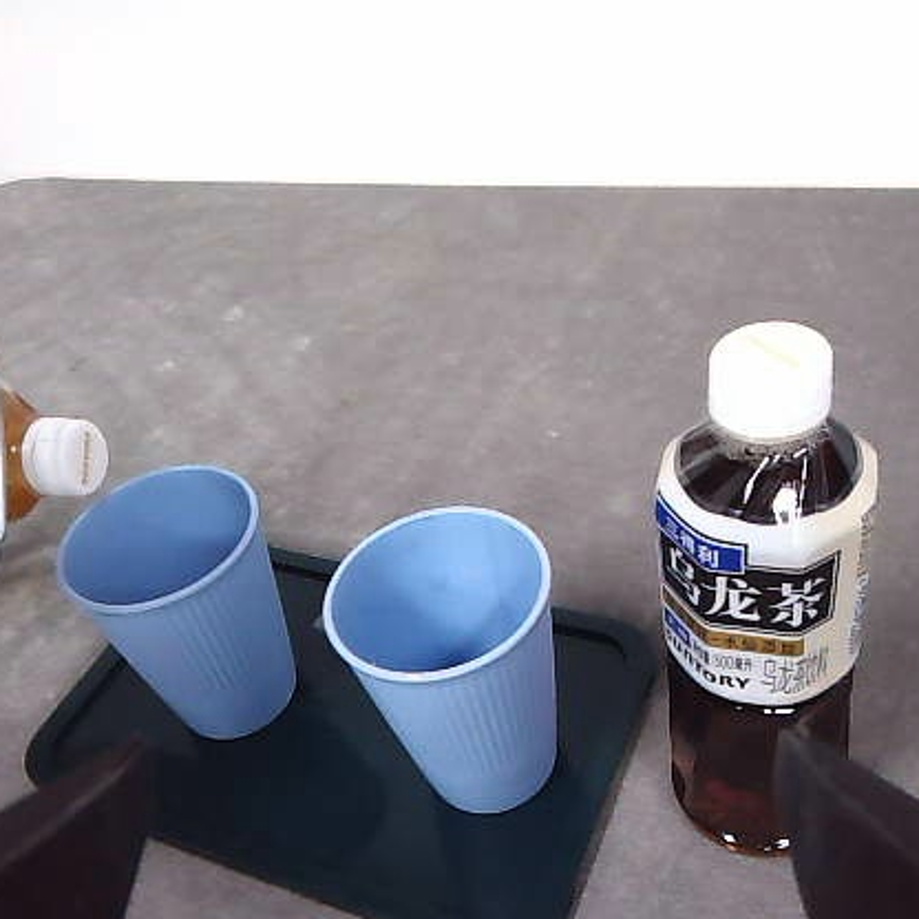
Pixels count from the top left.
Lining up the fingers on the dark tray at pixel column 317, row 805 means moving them 0.06 m left and 0.19 m down.
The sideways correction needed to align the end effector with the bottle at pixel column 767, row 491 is 0.08 m right.
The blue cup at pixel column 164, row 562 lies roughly 0.35 m from the fingertips.
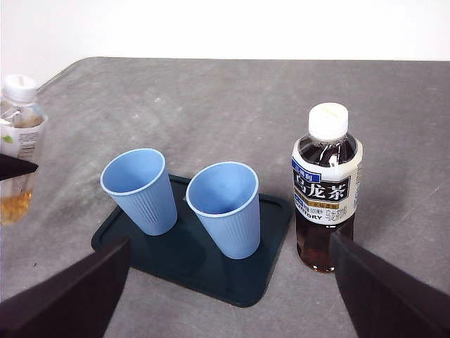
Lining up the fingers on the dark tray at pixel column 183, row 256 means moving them 0.06 m left and 0.19 m down.
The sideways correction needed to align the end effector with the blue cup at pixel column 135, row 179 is 0.13 m left.
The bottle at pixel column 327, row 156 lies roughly 0.17 m from the fingertips.
